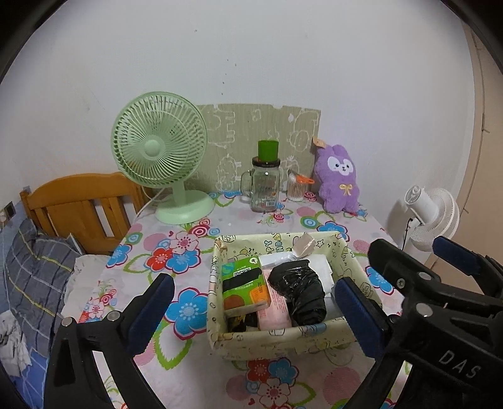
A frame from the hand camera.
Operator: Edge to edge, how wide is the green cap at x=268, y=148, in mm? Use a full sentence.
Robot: The physical width of the green cap at x=268, y=148 comes out to 48 mm.
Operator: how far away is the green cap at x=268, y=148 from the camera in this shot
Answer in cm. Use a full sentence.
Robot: The depth of the green cap at x=268, y=148 is 44.3 cm.
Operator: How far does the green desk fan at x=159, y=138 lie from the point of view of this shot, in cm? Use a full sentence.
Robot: In this image, the depth of the green desk fan at x=159, y=138 is roughly 31.1 cm.
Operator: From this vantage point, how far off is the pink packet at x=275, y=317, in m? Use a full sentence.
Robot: The pink packet at x=275, y=317 is at a depth of 0.210 m.
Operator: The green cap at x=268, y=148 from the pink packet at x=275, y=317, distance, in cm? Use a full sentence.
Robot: The estimated distance from the pink packet at x=275, y=317 to the green cap at x=268, y=148 is 37.0 cm.
